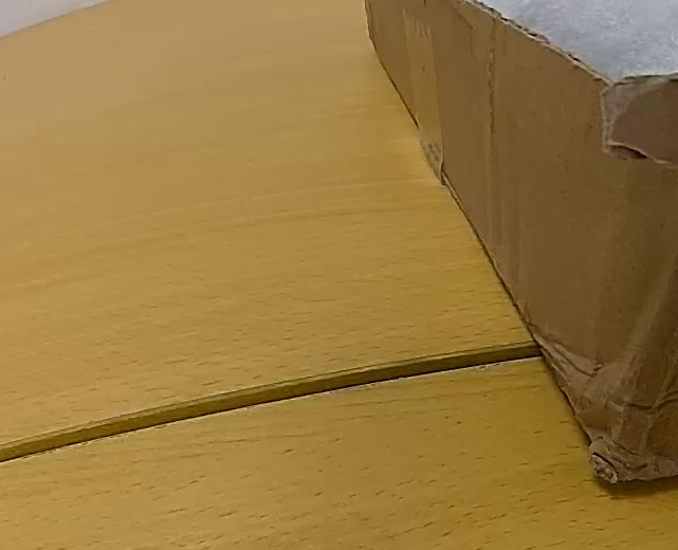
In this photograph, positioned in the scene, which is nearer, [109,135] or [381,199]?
[381,199]

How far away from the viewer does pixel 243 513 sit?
139 mm

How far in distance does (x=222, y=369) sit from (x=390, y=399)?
0.05 meters

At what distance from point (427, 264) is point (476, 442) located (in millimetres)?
75

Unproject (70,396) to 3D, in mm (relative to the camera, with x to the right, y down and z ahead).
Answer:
(-79, 31, 178)

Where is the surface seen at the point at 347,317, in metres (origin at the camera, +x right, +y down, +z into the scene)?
(0.002, 0.013, 0.190)

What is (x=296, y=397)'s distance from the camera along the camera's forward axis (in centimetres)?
16.7

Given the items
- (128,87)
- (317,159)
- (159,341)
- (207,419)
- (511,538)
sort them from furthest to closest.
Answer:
(128,87)
(317,159)
(159,341)
(207,419)
(511,538)

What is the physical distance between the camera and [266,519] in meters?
0.14

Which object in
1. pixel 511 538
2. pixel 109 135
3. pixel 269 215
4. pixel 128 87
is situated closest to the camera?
pixel 511 538

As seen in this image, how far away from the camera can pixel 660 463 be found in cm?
12.7

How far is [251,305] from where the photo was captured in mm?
201

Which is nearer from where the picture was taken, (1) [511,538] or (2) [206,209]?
(1) [511,538]

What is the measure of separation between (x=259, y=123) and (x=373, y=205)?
0.355 feet

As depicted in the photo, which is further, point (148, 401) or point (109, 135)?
point (109, 135)

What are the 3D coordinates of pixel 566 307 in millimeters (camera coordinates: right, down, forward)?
(48, 6, 133)

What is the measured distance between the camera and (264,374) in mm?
174

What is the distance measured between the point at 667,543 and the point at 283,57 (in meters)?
0.38

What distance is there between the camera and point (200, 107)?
0.35 metres

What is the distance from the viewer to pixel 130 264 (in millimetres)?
230

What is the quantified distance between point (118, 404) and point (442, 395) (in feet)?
0.29

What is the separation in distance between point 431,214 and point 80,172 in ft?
0.59

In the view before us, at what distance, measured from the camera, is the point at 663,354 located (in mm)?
103
